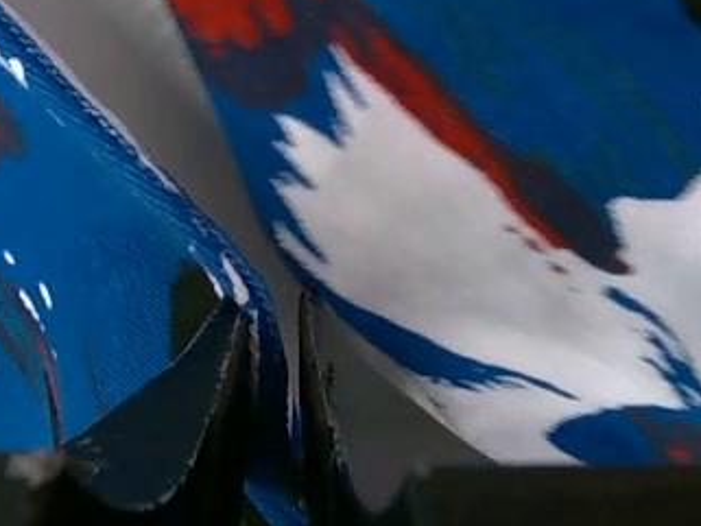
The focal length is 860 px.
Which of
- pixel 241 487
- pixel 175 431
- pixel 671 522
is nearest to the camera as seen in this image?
pixel 671 522

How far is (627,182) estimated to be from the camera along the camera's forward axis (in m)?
0.140

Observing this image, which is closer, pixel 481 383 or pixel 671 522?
pixel 671 522

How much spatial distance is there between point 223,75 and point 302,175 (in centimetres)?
2.4

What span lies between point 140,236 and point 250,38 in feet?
0.138

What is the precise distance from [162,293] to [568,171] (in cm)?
7.5

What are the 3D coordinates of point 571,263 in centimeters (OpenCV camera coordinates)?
(3.7, 0.0, 14.6)

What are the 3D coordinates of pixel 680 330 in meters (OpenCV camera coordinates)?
(0.054, 0.011, 0.145)

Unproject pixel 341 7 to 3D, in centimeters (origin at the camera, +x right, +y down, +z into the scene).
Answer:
(-0.2, -4.5, 15.0)

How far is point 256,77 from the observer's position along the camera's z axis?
5.96 inches

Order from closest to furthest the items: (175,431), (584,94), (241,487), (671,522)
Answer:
(671,522) < (175,431) < (241,487) < (584,94)

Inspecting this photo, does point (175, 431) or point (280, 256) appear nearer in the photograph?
point (175, 431)

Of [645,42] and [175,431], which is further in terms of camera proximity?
[645,42]

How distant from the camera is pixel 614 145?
139 mm

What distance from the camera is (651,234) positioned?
0.464ft

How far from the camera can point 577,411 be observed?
15.5cm

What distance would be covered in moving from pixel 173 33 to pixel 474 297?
8.9 centimetres

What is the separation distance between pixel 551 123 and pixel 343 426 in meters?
0.071

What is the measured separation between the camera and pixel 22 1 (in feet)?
0.606

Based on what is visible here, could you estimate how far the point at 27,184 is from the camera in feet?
0.540

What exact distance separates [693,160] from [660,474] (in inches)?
4.39

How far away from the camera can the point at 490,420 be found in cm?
15.9

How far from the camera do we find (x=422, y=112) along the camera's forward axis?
14.4cm
